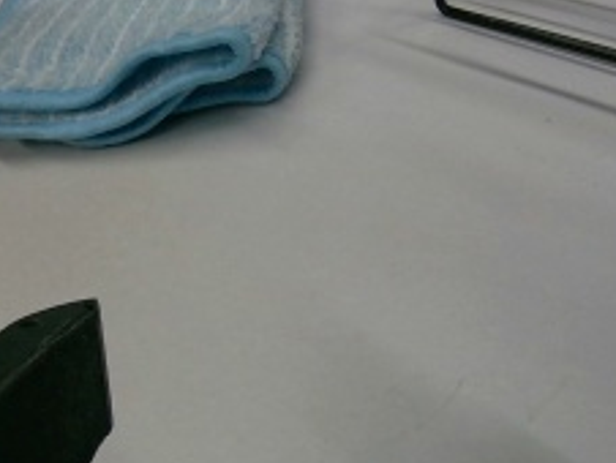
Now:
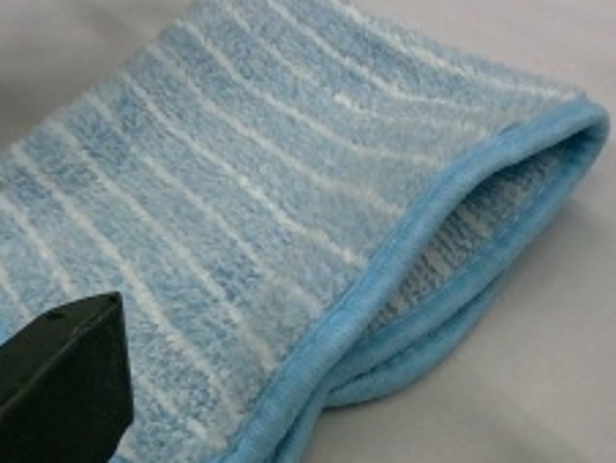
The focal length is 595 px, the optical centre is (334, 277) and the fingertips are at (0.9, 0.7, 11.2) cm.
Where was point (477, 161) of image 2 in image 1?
[145, 49]
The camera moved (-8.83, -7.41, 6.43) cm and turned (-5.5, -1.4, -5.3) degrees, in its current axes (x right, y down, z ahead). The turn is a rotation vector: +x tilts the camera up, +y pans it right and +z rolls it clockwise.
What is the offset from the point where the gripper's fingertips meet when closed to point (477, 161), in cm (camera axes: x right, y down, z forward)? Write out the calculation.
In image 1: (145, 49)
Lens distortion: small
With the camera's turn undone = (145, 49) rotated by (5.5, 1.4, 5.3) degrees = (178, -34)
Parallax in x = 178 - 477 = -299 px
Pixels from centre = 178 - 334 = -156 px
Depth = (focal length * move right - pixels from centre * move ahead) / parallax = (595 * (-8.83) - (-156) * 6.43) / (-299) = (-5253.85 - (-1003.08)) / (-299) = -4250.77 / (-299) = 14.2 cm
Right of the camera = (x - centre x) * depth / focal length = (477 - 334) * 14.2 / 595 = 3.4 cm
Down from the camera = (y - centre y) * depth / focal length = (161 - 277) * 14.2 / 595 = -2.8 cm
Offset = (right, down, depth) - fingertips = (3.4, -2.8, 14.2) - (0.9, 0.7, 11.2) = (2.5, -3.5, 3.0) cm
Between the fingers? no
